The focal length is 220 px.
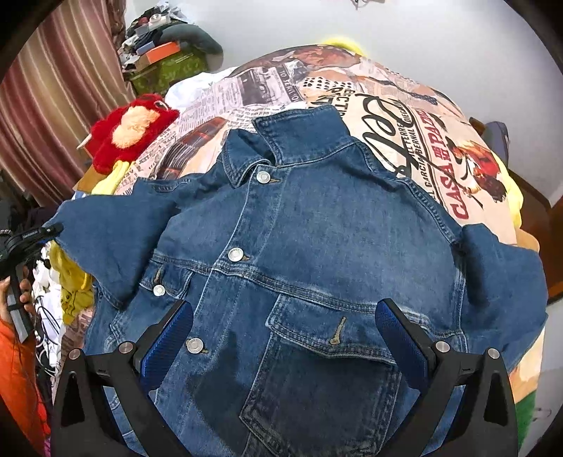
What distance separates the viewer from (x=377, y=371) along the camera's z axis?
14.3 cm

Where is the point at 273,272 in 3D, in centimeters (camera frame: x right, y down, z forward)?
(-1.0, 3.5, 20.9)

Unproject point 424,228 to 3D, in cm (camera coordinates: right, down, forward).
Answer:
(16.1, -1.0, 21.0)

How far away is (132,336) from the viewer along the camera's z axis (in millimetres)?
206

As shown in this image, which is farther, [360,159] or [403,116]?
[403,116]

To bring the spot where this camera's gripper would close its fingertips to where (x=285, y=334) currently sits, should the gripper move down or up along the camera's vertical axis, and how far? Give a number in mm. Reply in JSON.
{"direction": "down", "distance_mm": 49}

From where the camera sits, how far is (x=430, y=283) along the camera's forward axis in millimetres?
181

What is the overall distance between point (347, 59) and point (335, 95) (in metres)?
0.247

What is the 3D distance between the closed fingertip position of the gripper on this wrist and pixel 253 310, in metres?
0.074

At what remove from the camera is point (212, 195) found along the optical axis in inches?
11.42

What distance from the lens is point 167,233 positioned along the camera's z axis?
0.274 m

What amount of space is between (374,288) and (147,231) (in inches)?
11.93

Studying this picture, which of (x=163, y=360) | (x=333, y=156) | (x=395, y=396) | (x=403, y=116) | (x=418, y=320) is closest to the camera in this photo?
(x=163, y=360)

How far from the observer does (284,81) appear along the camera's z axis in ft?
1.499

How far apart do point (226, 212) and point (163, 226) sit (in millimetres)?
112

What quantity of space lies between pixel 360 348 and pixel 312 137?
0.780 feet

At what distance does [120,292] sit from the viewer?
230mm

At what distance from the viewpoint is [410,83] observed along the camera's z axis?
43.0 cm

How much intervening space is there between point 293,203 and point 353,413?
0.217 metres

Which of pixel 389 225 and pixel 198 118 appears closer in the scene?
pixel 389 225

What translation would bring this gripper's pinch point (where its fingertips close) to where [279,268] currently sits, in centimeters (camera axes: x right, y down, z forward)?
(-0.5, -0.6, 8.1)

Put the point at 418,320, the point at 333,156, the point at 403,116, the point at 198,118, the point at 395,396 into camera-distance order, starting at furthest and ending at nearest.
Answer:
the point at 198,118 > the point at 403,116 > the point at 333,156 > the point at 418,320 > the point at 395,396

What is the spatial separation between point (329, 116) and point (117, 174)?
443 millimetres

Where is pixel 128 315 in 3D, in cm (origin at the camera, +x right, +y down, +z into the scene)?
(-21.6, 10.9, 23.0)

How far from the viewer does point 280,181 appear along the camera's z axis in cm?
25.3

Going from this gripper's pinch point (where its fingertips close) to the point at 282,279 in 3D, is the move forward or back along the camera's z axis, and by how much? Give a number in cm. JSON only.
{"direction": "forward", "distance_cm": 7.6}

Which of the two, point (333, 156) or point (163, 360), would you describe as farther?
point (333, 156)
